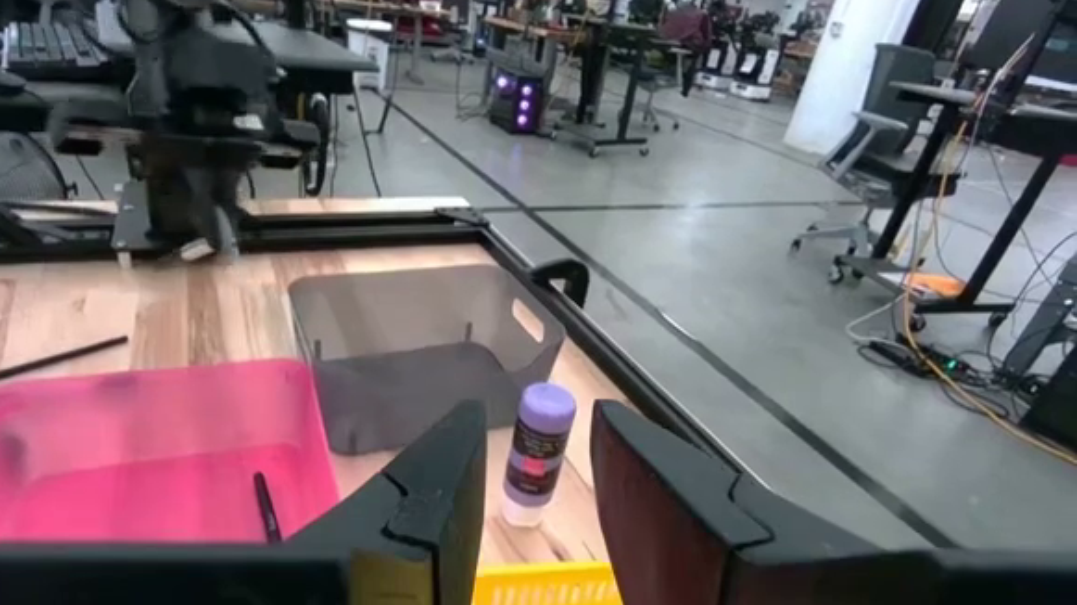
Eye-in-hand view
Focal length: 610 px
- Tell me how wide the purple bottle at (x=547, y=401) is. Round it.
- 3 cm.
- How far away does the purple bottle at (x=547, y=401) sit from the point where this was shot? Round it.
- 36 cm.
